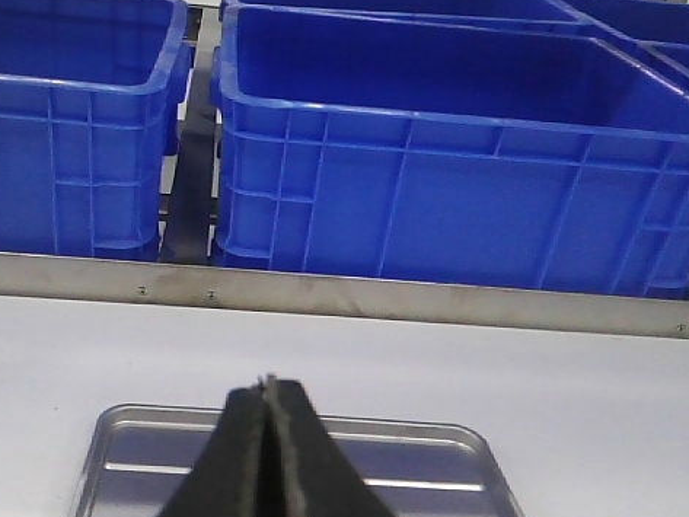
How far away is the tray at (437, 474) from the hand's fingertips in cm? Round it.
around 35 cm
